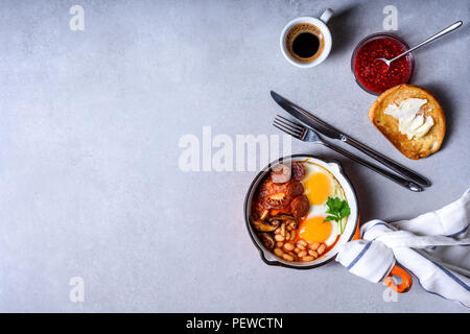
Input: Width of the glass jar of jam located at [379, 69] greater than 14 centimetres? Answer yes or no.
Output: no
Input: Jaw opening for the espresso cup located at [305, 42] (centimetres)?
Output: around 6.4 centimetres
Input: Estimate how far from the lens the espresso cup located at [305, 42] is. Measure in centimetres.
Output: around 62.9 centimetres
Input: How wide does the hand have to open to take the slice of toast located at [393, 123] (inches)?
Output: around 3.0 inches
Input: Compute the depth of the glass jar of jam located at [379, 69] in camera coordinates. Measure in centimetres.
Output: around 62.5 centimetres
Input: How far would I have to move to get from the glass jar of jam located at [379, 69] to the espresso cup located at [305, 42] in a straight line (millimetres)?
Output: around 97 millimetres
